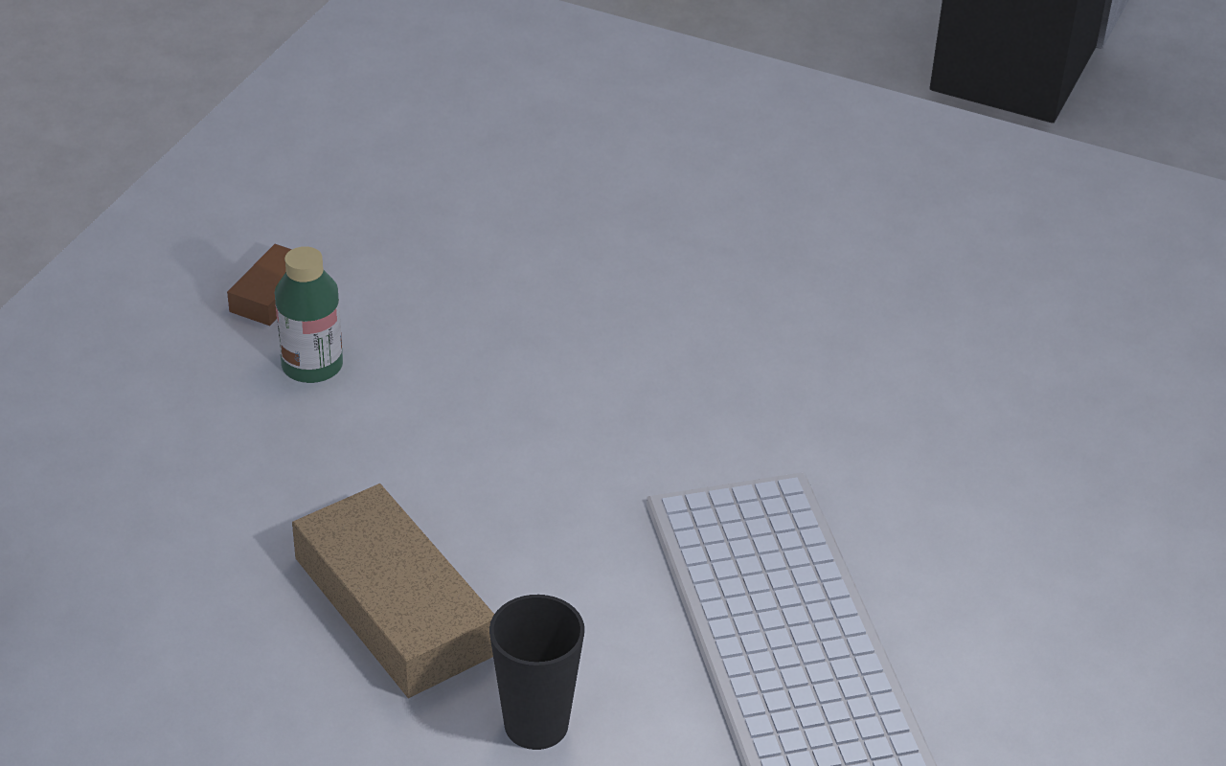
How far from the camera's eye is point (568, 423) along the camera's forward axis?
183.5 cm

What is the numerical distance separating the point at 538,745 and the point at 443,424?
0.349 meters

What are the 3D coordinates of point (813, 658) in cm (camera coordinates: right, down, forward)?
(14.6, 20.1, 162.7)

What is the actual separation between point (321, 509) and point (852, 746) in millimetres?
439

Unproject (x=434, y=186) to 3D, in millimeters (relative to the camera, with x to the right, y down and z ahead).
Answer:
(-166, -183, 2075)

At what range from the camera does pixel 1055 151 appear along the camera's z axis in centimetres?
214.3

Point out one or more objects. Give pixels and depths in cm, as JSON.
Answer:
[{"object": "bottle", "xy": [308, 318], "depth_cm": 181.8}, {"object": "box", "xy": [394, 589], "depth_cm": 163.3}]

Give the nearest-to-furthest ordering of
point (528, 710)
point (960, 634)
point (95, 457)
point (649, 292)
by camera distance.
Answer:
1. point (528, 710)
2. point (960, 634)
3. point (95, 457)
4. point (649, 292)

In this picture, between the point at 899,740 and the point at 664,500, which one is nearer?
the point at 899,740

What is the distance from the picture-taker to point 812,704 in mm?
1596

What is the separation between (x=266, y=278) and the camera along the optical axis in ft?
6.334

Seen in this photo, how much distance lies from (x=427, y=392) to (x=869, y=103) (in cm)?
59.8

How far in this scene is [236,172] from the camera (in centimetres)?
208.2

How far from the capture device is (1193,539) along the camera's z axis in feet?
5.753

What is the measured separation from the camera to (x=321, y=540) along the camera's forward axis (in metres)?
1.669

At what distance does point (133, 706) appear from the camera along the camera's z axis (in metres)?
1.598

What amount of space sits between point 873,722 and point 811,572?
0.150 metres
